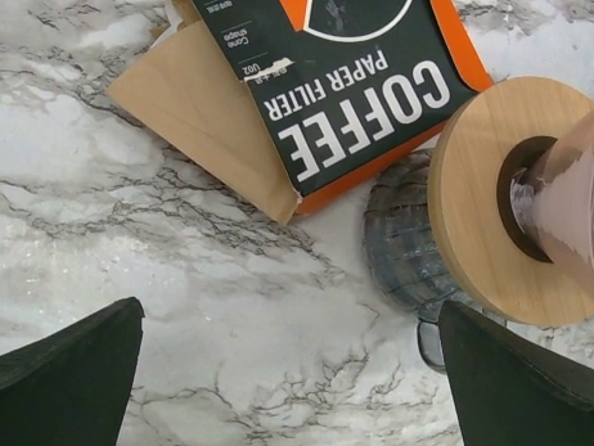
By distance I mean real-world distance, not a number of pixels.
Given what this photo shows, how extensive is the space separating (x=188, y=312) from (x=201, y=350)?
0.89 inches

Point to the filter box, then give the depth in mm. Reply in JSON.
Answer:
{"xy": [328, 62], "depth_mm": 269}

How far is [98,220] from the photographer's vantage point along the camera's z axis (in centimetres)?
27.9

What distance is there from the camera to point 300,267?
1.012 ft

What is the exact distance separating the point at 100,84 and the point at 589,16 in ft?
1.227

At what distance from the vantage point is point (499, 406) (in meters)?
0.101

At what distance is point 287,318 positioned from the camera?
0.303 metres

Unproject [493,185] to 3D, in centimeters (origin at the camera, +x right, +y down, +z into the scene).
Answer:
(8.9, -1.7, 22.7)

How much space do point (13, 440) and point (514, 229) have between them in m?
0.208

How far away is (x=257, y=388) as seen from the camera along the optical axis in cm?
29.3

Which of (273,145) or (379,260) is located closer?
(273,145)

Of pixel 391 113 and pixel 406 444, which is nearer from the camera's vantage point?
pixel 391 113

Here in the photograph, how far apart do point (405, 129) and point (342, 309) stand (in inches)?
4.54

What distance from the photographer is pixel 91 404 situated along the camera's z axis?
114 millimetres

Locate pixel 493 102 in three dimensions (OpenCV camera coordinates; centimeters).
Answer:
(9.1, -5.6, 23.2)

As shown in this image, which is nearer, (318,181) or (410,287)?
(318,181)

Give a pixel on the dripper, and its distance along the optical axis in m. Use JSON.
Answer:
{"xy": [566, 190], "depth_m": 0.170}

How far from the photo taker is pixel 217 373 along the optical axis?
0.287 meters

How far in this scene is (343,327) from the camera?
31.2cm
